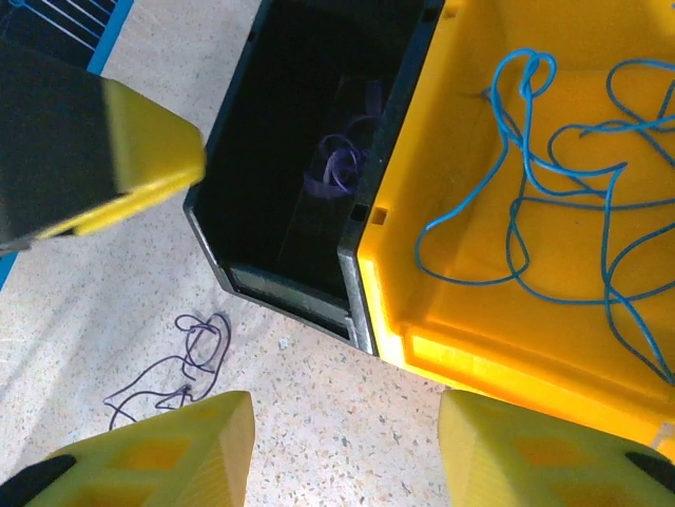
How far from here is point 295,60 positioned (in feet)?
0.841

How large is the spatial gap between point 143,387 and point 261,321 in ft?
0.426

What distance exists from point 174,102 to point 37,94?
0.323 metres

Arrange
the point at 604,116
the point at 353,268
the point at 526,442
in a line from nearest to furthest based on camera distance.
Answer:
the point at 526,442
the point at 353,268
the point at 604,116

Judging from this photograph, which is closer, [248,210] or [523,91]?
[523,91]

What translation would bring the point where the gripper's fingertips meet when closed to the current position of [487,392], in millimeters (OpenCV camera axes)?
(57, 18, 69)

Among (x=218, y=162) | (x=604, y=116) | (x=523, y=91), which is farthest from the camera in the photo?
(x=218, y=162)

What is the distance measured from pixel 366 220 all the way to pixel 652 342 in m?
0.124

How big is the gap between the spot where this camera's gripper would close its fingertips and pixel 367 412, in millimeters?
143

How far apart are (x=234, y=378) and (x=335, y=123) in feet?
0.622

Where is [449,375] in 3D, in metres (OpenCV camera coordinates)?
(0.046, 0.049, 0.172)

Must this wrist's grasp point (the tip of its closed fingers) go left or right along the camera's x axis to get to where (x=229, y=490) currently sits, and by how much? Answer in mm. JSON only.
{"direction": "left", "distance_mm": 22}

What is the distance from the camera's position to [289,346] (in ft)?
0.869

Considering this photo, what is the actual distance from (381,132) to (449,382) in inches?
4.25

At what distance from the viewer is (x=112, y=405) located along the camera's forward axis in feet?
1.137

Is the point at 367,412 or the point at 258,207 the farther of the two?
the point at 258,207

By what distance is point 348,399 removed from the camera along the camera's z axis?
23.4 centimetres

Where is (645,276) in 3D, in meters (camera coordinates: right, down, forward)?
(0.129, 0.008, 0.171)

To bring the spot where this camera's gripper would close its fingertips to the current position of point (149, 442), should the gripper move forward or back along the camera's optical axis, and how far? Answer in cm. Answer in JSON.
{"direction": "back", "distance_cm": 2.2}

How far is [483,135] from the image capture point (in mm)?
203

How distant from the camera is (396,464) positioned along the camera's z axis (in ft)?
0.692

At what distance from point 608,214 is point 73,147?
0.679ft

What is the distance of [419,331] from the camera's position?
176 mm

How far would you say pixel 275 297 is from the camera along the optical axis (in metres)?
0.237

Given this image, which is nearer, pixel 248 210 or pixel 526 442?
pixel 526 442

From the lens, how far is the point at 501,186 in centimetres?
21.3

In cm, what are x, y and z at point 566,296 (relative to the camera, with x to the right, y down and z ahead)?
(10.3, 1.7, 18.5)
